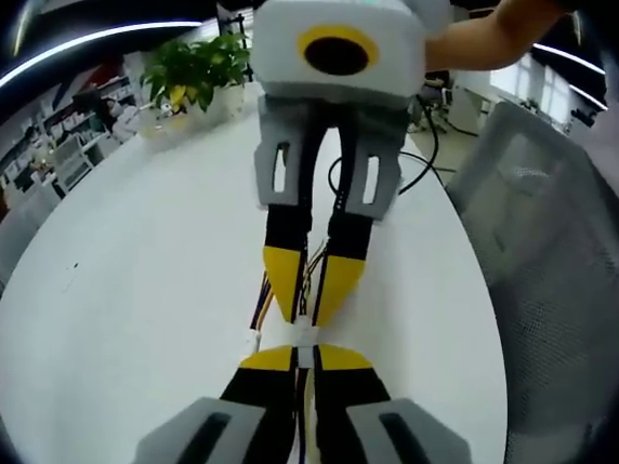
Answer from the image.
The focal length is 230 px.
depth of the white JST connector at column 306, row 345
1: 17.5 centimeters
2: 25.7 centimeters
3: 11.9 centimeters
3
depth of the spot at column 323, row 355
1: 5.5 centimeters
2: 9.0 centimeters
3: 3.4 centimeters
4: 2.1 centimeters
2
depth of the spot at column 326, row 354
1: 9.0 centimeters
2: 4.3 centimeters
1
depth of the spot at column 443, row 280
1: 87.0 centimeters
2: 19.3 centimeters
3: 41.0 centimeters
2
depth of the spot at column 490, row 219
1: 44.9 centimeters
2: 13.5 centimeters
3: 24.6 centimeters
3
depth of the spot at column 371, row 346
1: 15.8 centimeters
2: 30.6 centimeters
1
What distance is the spot at column 346, row 261 from the camera at?
1: 11.7 centimeters
2: 7.4 centimeters
1
